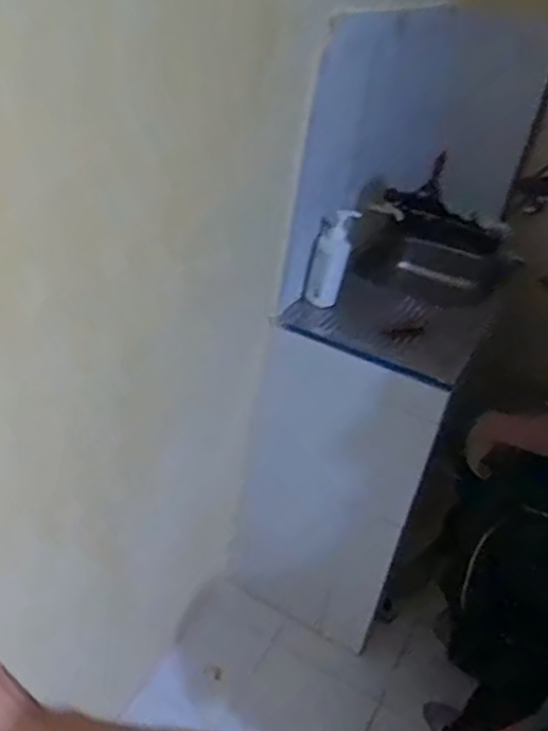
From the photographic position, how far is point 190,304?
1474 mm

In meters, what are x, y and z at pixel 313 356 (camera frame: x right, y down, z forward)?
(0.077, -0.019, 1.453)

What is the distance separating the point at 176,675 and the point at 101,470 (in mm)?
536

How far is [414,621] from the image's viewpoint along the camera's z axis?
1.69 meters

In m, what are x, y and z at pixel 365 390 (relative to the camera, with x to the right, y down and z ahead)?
(0.181, 0.050, 1.443)

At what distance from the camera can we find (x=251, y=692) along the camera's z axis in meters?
1.71

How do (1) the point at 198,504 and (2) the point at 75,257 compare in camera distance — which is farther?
(1) the point at 198,504

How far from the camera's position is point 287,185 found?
1402 millimetres

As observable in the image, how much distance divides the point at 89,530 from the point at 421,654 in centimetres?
83.6

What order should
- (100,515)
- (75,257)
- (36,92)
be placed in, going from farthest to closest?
(100,515) → (75,257) → (36,92)

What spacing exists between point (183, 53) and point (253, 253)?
1.322ft

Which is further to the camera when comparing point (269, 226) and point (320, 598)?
point (320, 598)

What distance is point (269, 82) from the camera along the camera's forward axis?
1.25 meters

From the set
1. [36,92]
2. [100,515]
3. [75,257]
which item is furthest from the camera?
[100,515]

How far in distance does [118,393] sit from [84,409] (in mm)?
88

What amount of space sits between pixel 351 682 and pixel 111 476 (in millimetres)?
768

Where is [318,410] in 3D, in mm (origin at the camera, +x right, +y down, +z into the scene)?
(92, 97, 1519)

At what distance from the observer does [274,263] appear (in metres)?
1.46

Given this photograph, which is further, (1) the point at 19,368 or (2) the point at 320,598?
(2) the point at 320,598

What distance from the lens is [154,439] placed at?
1.60 metres

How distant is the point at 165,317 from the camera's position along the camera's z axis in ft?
4.90

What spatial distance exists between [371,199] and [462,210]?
451 mm

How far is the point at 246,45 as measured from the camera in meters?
1.20
